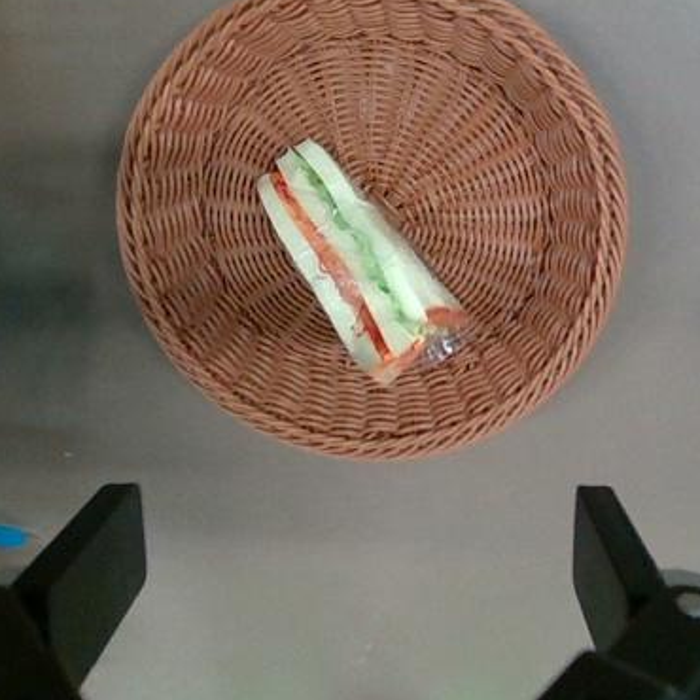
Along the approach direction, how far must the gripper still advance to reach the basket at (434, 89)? 11.5 in in the pointing direction.
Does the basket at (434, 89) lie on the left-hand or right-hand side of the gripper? Pretty sure it's right.
